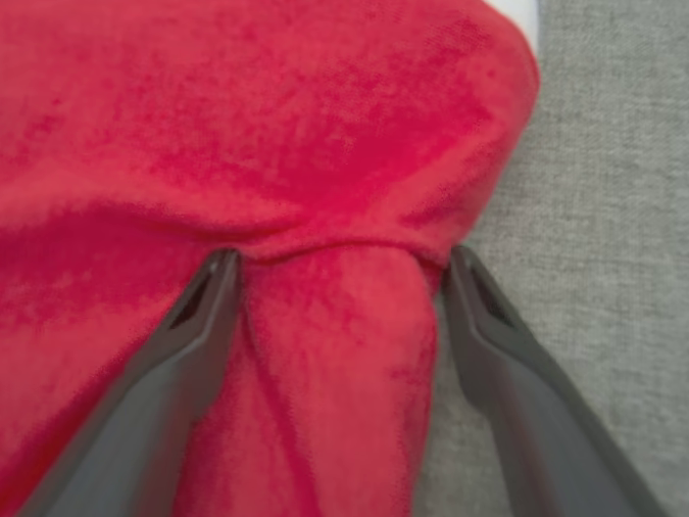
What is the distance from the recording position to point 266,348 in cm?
8.9

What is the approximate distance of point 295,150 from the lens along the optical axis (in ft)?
0.319

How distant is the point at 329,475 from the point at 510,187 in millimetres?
66

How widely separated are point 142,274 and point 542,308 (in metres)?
0.076

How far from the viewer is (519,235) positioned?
0.100 meters

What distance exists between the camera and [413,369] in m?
0.082

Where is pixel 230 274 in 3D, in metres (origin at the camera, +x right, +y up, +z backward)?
(-0.022, -0.003, -0.094)

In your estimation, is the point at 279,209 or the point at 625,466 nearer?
the point at 625,466

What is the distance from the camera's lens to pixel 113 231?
0.097 metres

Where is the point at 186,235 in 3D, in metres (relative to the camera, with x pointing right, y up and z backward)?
(-0.032, 0.005, -0.099)

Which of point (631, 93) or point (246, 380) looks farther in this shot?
point (631, 93)

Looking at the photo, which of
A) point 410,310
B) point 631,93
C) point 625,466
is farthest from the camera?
point 631,93

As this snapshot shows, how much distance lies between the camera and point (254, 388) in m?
0.088

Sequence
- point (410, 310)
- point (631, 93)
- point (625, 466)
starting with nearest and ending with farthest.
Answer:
point (625, 466)
point (410, 310)
point (631, 93)

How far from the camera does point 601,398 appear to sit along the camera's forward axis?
87mm

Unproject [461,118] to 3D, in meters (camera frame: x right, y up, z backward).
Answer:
(0.023, 0.027, -0.096)

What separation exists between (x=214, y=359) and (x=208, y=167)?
1.54 inches

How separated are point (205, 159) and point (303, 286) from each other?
34 mm

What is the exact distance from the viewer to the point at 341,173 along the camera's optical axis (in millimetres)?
97

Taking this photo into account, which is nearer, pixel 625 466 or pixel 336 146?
pixel 625 466

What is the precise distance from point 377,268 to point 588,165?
2.06 inches

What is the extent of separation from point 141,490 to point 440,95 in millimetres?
82

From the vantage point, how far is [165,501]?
0.072 meters
